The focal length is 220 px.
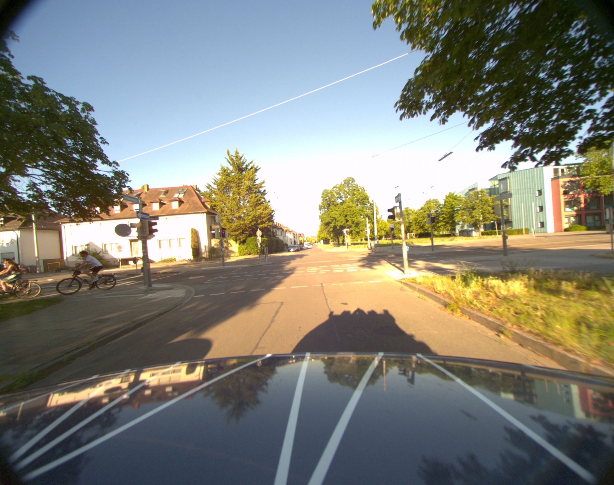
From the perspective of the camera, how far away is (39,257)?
107 feet

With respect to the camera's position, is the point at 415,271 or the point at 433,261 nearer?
the point at 415,271

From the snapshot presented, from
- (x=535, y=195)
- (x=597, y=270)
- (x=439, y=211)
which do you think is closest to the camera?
(x=597, y=270)

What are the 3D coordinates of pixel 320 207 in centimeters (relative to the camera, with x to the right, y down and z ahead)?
(237, -739, 4282)

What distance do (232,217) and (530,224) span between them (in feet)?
196

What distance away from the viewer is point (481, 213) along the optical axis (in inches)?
1522

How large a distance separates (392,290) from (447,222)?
2080 inches

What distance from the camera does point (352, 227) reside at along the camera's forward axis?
37.6 meters

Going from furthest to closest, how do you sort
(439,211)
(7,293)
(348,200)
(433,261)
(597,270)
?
(439,211)
(348,200)
(433,261)
(7,293)
(597,270)

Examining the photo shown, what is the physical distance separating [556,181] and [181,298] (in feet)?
209

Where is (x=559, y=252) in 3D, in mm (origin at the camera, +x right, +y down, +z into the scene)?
(15903, 475, 13670)

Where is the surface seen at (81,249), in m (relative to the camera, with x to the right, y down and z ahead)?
(-35.41, 0.67, 33.69)

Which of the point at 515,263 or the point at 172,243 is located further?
the point at 172,243

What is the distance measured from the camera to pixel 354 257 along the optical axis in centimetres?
2016

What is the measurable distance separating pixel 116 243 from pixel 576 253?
49755 mm

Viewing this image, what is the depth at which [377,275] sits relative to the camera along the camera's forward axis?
1028 centimetres

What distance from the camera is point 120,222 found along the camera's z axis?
3313 cm

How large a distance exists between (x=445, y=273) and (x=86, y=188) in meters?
16.0

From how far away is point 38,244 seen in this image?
107 ft

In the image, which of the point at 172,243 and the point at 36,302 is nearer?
the point at 36,302

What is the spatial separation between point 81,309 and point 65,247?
4809cm

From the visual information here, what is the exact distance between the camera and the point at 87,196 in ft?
29.5

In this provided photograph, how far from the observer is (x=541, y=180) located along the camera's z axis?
42983mm
